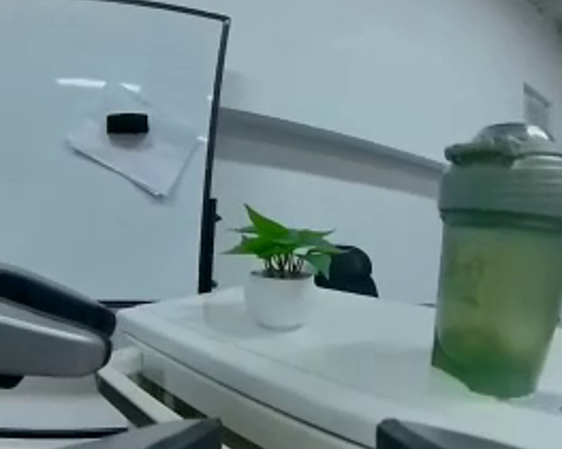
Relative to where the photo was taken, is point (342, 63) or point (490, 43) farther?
point (490, 43)

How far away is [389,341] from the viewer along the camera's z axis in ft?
0.772

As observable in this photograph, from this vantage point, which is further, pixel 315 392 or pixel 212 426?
pixel 315 392

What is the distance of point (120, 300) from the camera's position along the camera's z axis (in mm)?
871

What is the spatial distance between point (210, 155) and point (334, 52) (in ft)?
2.436

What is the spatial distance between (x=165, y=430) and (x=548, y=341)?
0.195m

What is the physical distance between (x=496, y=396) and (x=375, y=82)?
1.450m

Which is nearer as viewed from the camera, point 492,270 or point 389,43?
point 492,270

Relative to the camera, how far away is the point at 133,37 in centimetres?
85.2

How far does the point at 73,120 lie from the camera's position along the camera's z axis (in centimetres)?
80.4

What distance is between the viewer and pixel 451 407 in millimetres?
139

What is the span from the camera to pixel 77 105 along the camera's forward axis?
80.6cm

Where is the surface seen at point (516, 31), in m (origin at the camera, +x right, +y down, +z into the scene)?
(1.641, -1.436, 1.819)

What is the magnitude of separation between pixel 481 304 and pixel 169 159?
2.952 feet

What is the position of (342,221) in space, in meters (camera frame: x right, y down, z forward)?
(0.291, -0.018, 1.498)

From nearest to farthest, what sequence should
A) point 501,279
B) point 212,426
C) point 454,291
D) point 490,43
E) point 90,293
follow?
point 212,426 < point 501,279 < point 454,291 < point 90,293 < point 490,43

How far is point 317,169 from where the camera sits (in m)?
1.438

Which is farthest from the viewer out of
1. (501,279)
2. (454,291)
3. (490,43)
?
(490,43)

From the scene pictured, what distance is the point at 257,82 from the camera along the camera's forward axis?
3.817ft

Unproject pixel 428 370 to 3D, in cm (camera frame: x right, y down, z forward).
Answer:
(9.5, 9.3, 18.1)

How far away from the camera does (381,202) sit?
1.582 m

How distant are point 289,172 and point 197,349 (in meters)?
1.218

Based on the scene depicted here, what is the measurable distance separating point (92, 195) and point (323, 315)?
0.793 metres
